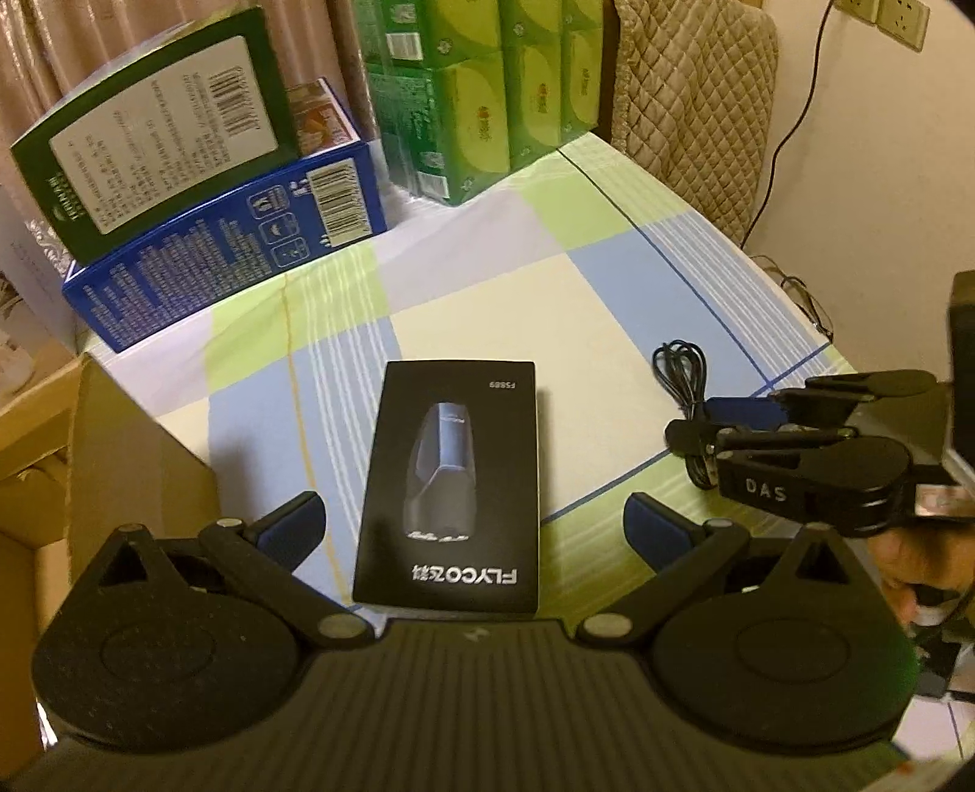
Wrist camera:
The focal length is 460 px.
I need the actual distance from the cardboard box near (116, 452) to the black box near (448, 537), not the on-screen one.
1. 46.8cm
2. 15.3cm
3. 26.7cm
2
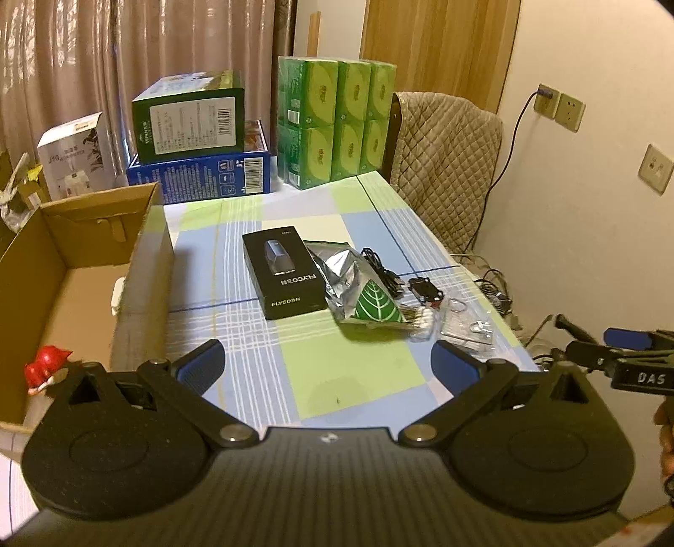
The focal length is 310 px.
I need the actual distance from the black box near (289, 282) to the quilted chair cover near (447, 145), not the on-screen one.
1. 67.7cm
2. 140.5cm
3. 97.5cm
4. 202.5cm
1
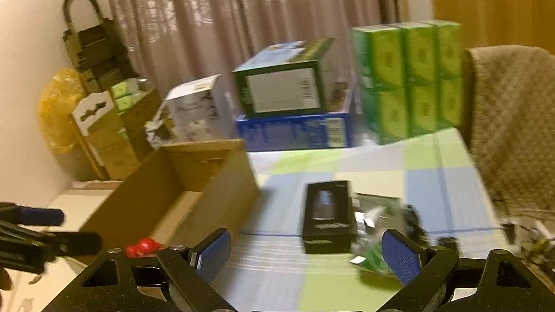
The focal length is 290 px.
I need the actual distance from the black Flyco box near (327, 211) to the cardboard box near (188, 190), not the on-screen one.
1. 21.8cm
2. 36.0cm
2
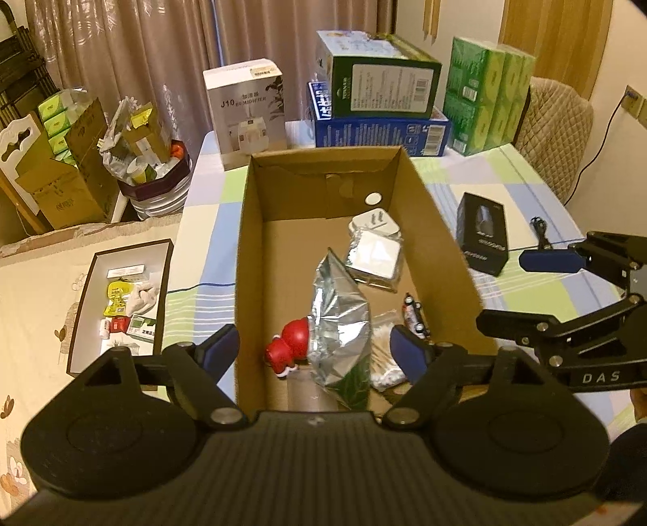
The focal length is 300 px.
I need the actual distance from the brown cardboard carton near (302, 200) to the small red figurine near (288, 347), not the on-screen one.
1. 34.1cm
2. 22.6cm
2
